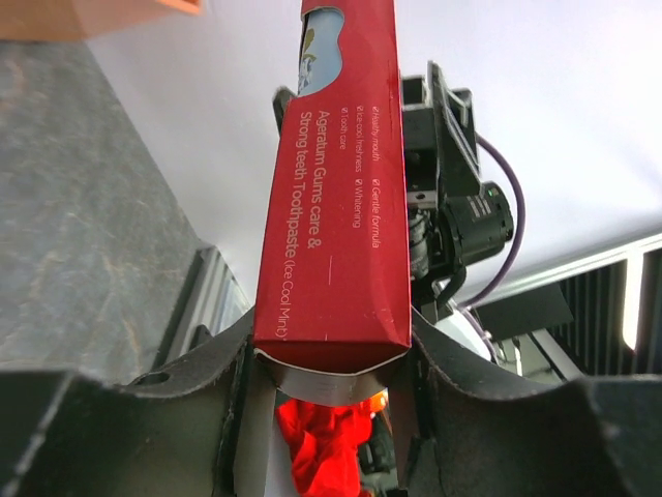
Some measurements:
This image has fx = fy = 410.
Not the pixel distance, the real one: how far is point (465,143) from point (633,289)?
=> Point (465,143) and point (633,289) sit about 358.7 cm from each other.
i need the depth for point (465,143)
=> Point (465,143) lies at roughly 25.0 cm from the camera.
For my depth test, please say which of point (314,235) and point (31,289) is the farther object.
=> Seen from the camera, of point (314,235) and point (31,289) the further one is point (31,289).
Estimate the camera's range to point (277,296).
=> Relative to the camera, point (277,296) sits at a depth of 10.0 cm.
